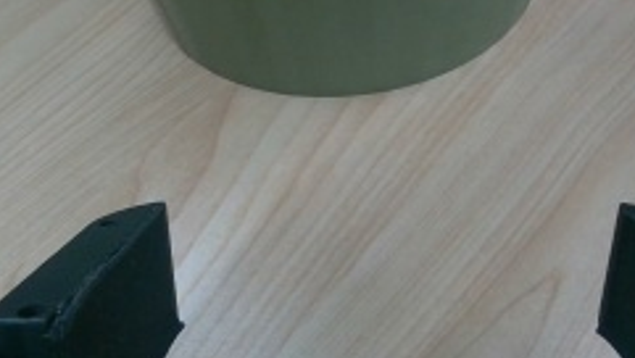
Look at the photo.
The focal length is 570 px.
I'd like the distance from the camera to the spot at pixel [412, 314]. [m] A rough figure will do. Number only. 0.16
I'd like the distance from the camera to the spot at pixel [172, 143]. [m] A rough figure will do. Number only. 0.20
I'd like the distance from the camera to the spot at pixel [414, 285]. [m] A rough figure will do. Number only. 0.16
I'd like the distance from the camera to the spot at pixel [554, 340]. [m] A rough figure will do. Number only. 0.15
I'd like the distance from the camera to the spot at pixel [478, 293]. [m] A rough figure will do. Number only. 0.16
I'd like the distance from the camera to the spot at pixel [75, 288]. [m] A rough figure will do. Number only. 0.07
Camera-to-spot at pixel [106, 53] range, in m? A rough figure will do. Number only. 0.24
